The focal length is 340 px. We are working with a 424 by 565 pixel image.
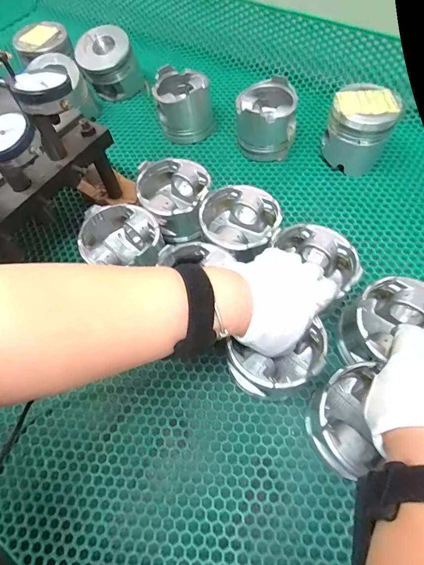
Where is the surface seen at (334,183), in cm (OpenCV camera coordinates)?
(19.6, -15.8, 54.7)

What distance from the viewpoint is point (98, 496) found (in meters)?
0.35

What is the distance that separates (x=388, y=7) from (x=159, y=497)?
0.97m

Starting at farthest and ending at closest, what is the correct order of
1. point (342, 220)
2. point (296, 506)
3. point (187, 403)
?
point (342, 220), point (187, 403), point (296, 506)

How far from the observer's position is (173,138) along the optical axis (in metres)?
0.60

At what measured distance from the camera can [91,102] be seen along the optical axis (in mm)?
625

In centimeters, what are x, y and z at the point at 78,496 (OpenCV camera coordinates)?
(-13.9, 22.2, 35.6)

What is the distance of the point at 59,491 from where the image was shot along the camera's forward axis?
0.36m

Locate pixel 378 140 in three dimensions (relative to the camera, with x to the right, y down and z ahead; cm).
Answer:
(24.4, -20.8, 50.0)

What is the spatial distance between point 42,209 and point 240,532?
0.43m

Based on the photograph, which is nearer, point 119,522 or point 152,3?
point 119,522

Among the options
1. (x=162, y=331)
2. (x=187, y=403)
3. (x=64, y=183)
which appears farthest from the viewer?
(x=64, y=183)

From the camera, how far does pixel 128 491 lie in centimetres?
35.3

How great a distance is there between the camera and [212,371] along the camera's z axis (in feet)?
1.34

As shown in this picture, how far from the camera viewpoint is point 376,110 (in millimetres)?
481

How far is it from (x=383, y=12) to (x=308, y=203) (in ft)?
1.76

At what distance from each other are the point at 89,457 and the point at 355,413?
0.944 feet

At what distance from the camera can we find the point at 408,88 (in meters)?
0.61

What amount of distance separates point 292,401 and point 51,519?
0.28 m

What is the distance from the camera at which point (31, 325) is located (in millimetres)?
197

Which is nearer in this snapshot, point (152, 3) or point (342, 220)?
point (342, 220)

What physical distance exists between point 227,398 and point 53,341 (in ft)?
0.79

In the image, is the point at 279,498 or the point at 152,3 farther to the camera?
the point at 152,3
